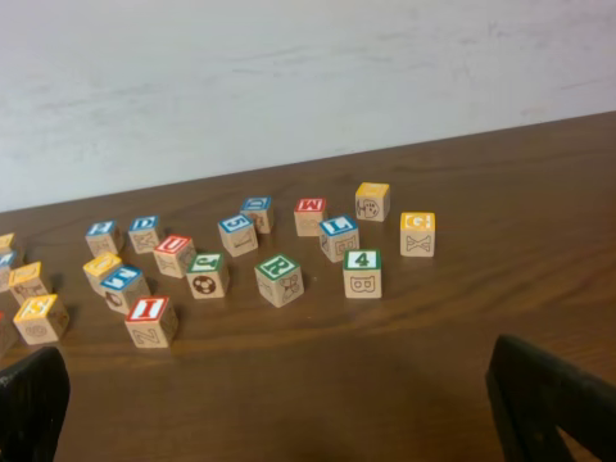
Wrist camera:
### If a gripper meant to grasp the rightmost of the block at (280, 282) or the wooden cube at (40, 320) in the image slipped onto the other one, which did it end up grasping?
the wooden cube

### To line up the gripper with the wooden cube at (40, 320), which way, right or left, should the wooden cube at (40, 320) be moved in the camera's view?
right

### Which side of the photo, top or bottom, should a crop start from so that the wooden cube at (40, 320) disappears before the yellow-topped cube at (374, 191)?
bottom

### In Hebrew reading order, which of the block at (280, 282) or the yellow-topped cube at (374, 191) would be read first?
the yellow-topped cube

